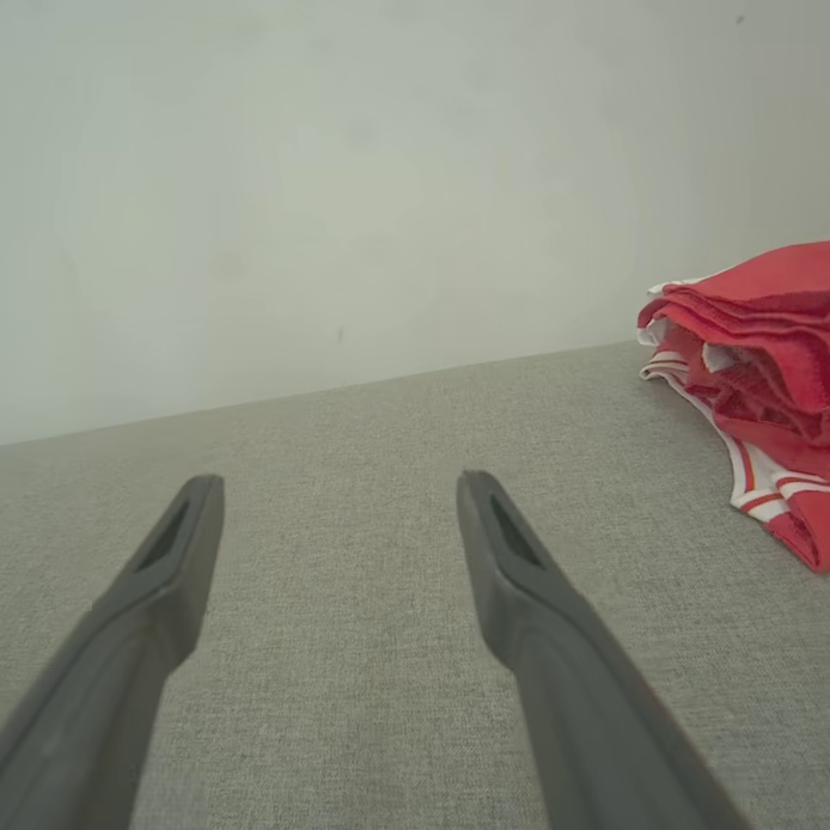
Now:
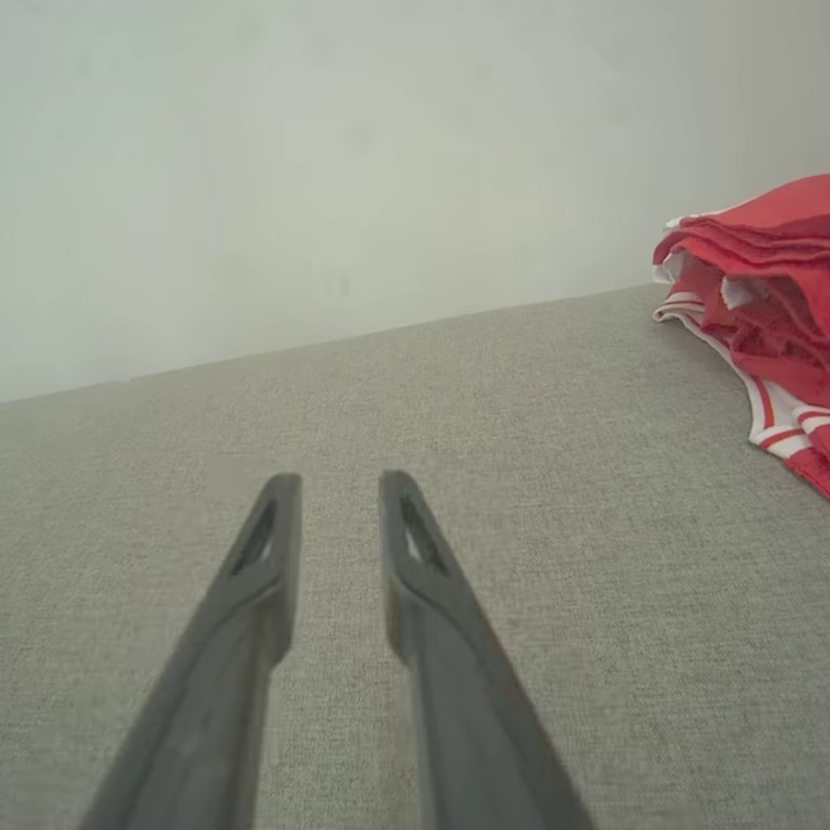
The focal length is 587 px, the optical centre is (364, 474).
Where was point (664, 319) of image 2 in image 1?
[650, 378]
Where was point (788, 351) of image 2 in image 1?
[767, 415]
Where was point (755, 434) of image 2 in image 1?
[736, 497]
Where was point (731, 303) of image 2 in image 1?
[712, 367]
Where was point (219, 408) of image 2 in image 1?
[219, 458]
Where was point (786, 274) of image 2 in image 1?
[761, 346]
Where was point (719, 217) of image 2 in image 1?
[698, 286]
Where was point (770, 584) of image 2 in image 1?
[750, 648]
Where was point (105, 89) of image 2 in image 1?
[115, 147]
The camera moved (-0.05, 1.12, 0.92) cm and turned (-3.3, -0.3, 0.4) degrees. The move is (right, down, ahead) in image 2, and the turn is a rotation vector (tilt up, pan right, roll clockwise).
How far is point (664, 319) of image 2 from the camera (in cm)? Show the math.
Match in image 1: (650, 378)
Lens distortion: small
Without the rotation = (650, 378) rotated by (3.3, 0.3, -0.4) degrees = (656, 341)
Parallax in y = 341 − 319 = 22 px
Pixels from centre = 341 − 474 = -133 px
Depth = (focal length × move down − pixels from centre × move ahead) ÷ parallax = (587 × 1.12 − (-133) × 0.92) ÷ 22 = (657.44 − (-122.36)) ÷ 22 = 779.8 ÷ 22 = 35.4 cm
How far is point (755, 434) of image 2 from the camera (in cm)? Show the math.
Match in image 1: (736, 497)
Lens distortion: small
Without the rotation = (736, 497) rotated by (3.3, 0.3, -0.4) degrees = (740, 461)
Parallax in y = 461 − 434 = 27 px
Pixels from centre = 461 − 474 = -13 px
Depth = (focal length × move down − pixels from centre × move ahead) ÷ parallax = (587 × 1.12 − (-13) × 0.92) ÷ 27 = (657.44 − (-11.96)) ÷ 27 = 669.4 ÷ 27 = 24.8 cm
